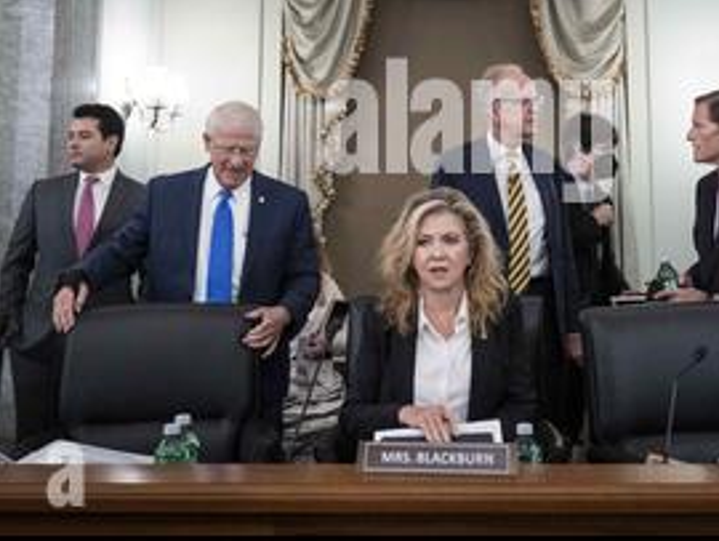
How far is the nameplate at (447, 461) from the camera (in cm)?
127.6
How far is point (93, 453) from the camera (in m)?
1.611
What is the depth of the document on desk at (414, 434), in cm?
166.6
